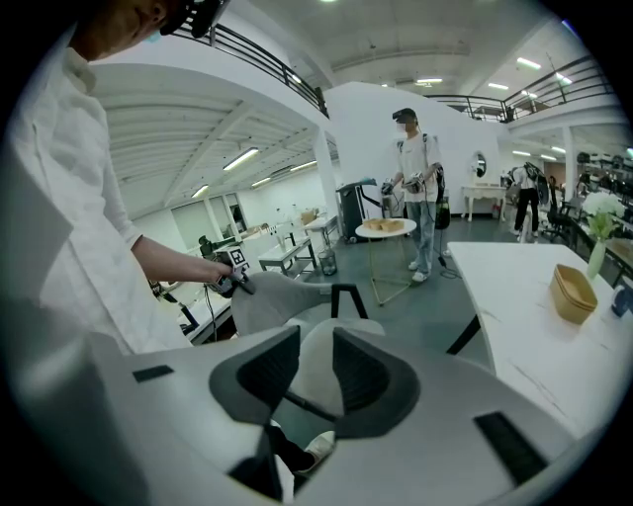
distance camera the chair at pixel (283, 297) That's 24.8 inches.
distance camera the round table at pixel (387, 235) That's 37.8 inches.
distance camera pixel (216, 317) That's 36.7 inches.
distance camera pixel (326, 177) That's 111.6 inches.
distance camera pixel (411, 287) That's 52.0 inches.
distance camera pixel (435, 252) That's 69.0 inches.
